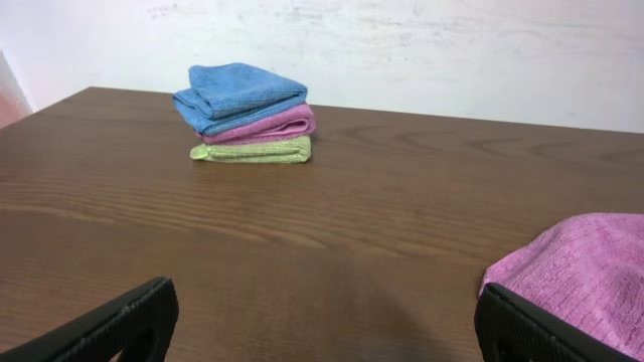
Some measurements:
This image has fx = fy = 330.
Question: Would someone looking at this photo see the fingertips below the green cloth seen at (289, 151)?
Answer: yes

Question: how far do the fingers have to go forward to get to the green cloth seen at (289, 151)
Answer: approximately 33.5 cm

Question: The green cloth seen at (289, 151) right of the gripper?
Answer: no

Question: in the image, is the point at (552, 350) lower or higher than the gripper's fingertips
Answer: lower

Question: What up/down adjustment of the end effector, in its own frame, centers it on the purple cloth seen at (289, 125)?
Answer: down by 5.6 cm

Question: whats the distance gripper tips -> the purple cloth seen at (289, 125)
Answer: approximately 37.4 cm

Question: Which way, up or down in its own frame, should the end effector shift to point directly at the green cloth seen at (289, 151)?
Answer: down

